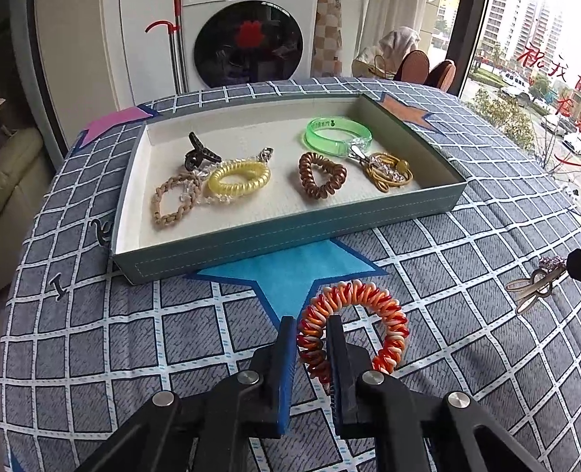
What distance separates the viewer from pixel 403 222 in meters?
0.223

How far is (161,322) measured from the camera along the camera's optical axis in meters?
0.160

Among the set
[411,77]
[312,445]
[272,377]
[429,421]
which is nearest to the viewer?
[429,421]

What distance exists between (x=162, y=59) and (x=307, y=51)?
672mm

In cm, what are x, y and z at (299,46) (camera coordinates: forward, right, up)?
(108.9, 2.6, 89.7)

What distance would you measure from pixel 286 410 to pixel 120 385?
0.416 ft

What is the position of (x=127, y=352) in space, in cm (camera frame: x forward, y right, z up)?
(14.5, -10.7, -7.2)

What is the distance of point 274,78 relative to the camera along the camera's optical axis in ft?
3.862

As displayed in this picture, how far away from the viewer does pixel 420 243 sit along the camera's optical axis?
208 millimetres

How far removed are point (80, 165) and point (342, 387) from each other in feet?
1.326

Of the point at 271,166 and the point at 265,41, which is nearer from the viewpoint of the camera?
the point at 271,166

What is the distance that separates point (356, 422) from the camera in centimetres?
6.1

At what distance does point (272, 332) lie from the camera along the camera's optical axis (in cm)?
16.0

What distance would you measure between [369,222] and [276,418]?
170 mm

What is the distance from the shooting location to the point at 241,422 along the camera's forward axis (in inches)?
2.43

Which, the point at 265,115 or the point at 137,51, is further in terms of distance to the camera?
the point at 137,51

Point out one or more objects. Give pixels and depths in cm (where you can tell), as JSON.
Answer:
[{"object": "orange-and-white coil hair tie", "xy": [354, 328]}, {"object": "yellow coil tie", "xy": [239, 178]}, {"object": "checked cloth", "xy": [129, 350], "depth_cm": 14.6}, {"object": "washing machine", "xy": [248, 31], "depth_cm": 96.2}, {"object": "blue star", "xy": [291, 274], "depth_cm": 18.7}, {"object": "teal tray", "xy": [264, 242], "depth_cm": 18.6}]

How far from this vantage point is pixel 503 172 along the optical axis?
30.4cm
